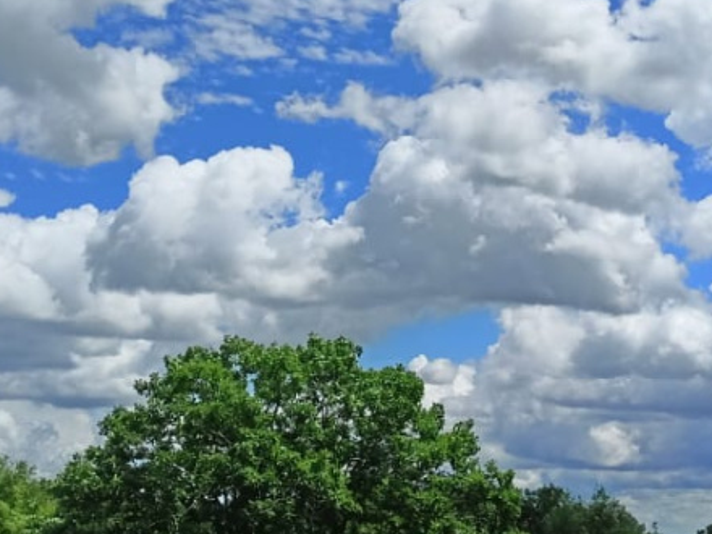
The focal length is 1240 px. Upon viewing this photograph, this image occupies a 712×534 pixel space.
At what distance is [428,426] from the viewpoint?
37.8 m

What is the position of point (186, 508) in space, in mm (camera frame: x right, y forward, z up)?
(-4765, 35599, -6816)

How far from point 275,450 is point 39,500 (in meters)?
22.7

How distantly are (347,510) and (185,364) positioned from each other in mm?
6380

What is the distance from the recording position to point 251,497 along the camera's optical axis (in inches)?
1395

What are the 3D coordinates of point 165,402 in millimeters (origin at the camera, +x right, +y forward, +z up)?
(-5582, 36901, -3952)

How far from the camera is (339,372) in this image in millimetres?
37603

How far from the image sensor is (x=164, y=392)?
1456 inches

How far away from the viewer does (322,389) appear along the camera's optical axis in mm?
37359

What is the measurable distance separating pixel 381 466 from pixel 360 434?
44.8 inches

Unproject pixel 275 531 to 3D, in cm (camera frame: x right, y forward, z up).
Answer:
(-223, 3528, -740)

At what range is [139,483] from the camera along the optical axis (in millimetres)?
36418

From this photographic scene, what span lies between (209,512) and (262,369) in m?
4.32

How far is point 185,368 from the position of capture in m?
36.8

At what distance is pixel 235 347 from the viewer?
3767cm

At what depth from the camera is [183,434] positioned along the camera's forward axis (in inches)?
1432
